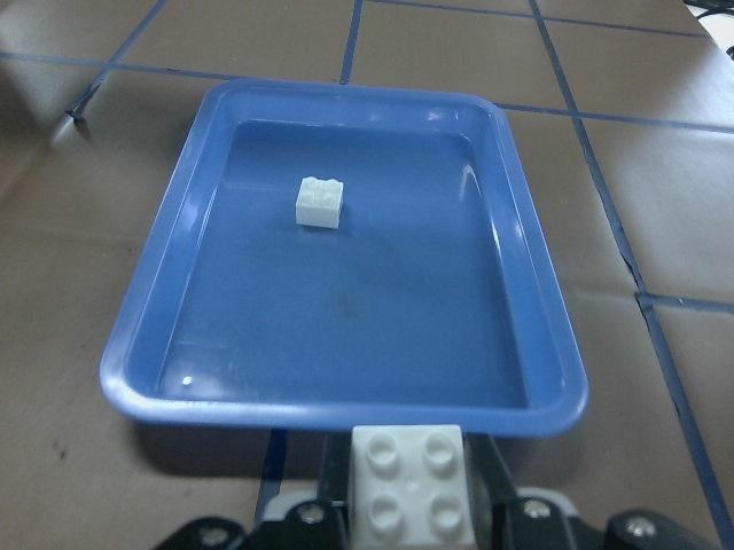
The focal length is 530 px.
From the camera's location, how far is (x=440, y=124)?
501mm

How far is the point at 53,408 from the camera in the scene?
0.292 m

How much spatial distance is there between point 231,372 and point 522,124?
1.251 feet

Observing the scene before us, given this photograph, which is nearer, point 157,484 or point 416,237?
point 157,484

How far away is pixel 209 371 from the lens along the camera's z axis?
31.5cm

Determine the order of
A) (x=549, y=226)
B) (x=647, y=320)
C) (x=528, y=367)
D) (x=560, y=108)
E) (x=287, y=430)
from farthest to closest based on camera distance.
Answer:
(x=560, y=108) → (x=549, y=226) → (x=647, y=320) → (x=528, y=367) → (x=287, y=430)

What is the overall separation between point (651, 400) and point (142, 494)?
0.294m

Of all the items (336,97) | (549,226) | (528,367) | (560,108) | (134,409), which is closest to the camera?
(134,409)

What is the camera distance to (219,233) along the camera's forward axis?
15.46 inches

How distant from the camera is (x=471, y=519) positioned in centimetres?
13.9

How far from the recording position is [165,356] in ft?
1.047

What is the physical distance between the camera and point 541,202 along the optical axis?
45.0 centimetres

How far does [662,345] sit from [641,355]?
0.065 feet

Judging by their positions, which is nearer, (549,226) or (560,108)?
(549,226)

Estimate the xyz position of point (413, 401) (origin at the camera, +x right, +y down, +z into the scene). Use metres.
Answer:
(0.026, 0.074, 0.313)

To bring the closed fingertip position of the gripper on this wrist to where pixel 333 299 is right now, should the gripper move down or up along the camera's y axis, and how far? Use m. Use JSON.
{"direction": "up", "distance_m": 0.041}

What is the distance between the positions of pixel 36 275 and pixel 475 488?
0.335m

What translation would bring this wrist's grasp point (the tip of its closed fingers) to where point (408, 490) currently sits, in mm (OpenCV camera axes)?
(-1, 2, -14)

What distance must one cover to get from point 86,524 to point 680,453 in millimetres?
318

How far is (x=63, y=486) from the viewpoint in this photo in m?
0.265

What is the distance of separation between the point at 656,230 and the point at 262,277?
1.046 ft

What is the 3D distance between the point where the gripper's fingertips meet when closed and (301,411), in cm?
11.7

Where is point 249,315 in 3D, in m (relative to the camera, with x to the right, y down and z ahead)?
(-0.077, 0.026, 0.345)

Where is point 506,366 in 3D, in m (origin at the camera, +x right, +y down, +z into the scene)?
(0.086, 0.057, 0.334)

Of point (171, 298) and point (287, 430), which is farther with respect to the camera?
point (171, 298)

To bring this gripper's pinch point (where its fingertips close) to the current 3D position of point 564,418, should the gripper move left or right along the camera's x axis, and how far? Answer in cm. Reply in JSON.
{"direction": "right", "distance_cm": 9.0}

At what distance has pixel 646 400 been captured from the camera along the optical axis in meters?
0.326
